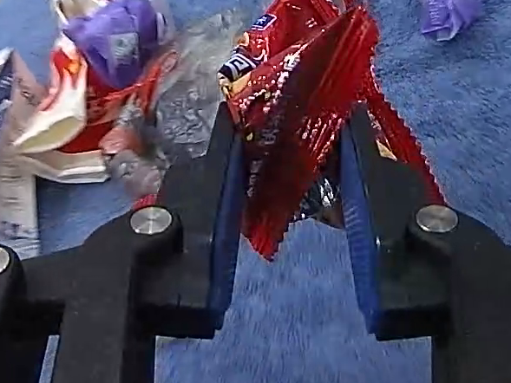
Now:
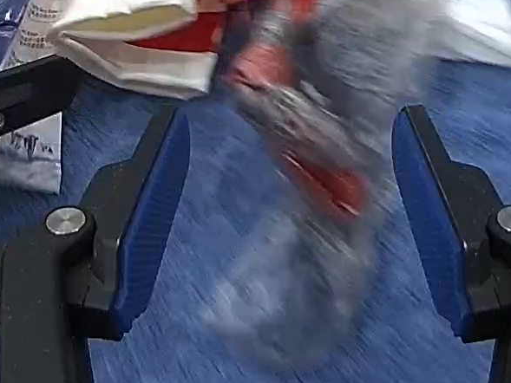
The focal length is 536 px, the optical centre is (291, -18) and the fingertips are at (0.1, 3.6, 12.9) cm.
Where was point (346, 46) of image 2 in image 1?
[175, 117]
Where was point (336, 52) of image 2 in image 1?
[169, 123]
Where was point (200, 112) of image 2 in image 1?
[114, 186]
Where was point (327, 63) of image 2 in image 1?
[166, 132]
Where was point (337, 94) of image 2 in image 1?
[174, 151]
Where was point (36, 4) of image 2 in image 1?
[8, 137]
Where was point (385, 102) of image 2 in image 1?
[206, 147]
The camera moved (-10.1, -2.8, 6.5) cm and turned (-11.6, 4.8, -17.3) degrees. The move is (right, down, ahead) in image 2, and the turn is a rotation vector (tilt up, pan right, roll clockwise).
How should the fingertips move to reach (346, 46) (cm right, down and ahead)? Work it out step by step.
In image 1: (175, 117)
Lens distortion: small
Without the rotation = (175, 117) rotated by (11.6, -4.8, 17.3) degrees = (112, -38)
Parallax in x = 112 - 346 = -234 px
Pixels from centre = 112 - 291 = -179 px
Depth = (focal length * move right - pixels from centre * move ahead) / parallax = (536 * (-10.1) - (-179) * 6.5) / (-234) = (-5413.6 - (-1163.5)) / (-234) = -4250.1 / (-234) = 18.2 cm
Right of the camera = (x - centre x) * depth / focal length = (346 - 291) * 18.2 / 536 = 1.9 cm
Down from the camera = (y - centre y) * depth / focal length = (46 - (-18)) * 18.2 / 536 = 2.2 cm
Offset = (right, down, depth) - fingertips = (1.9, 2.2, 18.2) - (0.1, 3.6, 12.9) = (1.8, -1.4, 5.3) cm
If I closed now, would that point be between the fingertips? no
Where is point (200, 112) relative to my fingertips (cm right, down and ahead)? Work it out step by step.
In image 1: (114, 186)
Lens distortion: too large to triangulate
Depth by eye: about 19.5 cm
Right of the camera: about -3.4 cm
Down from the camera: about 4.9 cm
Offset = (right, down, depth) - fingertips = (-3.4, 4.9, 19.5) - (0.1, 3.6, 12.9) = (-3.5, 1.3, 6.6) cm
If I closed now, would that point be between the fingertips? no
